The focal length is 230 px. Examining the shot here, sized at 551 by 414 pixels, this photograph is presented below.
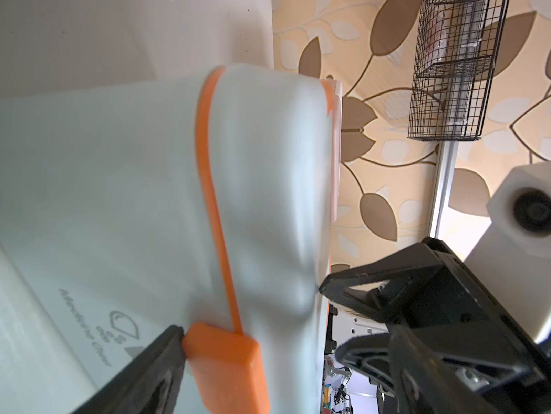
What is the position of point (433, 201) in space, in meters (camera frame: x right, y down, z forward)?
(0.397, -0.013, 0.554)

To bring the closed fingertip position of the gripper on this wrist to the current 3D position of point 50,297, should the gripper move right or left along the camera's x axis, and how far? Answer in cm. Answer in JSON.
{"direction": "left", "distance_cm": 13.0}

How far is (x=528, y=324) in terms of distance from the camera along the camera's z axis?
4.76 inches

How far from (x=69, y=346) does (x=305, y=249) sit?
162 mm

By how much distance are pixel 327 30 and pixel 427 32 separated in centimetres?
22.0

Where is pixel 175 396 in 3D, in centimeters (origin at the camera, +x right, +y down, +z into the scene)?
(-3.7, 6.7, 9.0)

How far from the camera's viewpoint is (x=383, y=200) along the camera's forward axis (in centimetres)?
60.4

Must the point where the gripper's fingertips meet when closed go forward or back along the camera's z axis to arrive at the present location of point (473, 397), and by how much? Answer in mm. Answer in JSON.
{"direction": "back", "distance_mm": 38}

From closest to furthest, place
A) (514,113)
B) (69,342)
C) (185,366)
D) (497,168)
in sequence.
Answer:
(185,366) → (69,342) → (514,113) → (497,168)

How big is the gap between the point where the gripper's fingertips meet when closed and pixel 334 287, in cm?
7.7

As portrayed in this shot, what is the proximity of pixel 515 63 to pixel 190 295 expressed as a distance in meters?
0.710

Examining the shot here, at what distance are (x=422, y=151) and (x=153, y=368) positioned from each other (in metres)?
0.638

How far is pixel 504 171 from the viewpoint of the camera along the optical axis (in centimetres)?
50.5

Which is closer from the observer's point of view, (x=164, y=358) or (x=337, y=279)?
(x=164, y=358)

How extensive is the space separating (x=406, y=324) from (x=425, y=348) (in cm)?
11.0

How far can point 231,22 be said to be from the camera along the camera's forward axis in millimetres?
325

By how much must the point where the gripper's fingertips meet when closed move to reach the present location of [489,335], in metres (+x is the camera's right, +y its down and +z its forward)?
(0.106, 0.013, 0.018)

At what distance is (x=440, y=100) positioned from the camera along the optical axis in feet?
1.576

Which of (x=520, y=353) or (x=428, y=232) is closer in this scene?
(x=520, y=353)

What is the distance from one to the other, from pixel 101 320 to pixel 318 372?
0.128m

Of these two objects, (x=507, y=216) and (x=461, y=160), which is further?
(x=461, y=160)

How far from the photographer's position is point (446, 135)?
0.486 m

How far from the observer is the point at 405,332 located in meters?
0.084

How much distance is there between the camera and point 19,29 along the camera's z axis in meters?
0.123

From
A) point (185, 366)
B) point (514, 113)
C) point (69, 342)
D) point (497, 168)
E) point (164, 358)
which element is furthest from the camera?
point (497, 168)

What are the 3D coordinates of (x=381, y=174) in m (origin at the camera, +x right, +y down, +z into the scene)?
(0.279, -0.080, 0.585)

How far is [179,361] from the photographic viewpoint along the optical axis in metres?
0.092
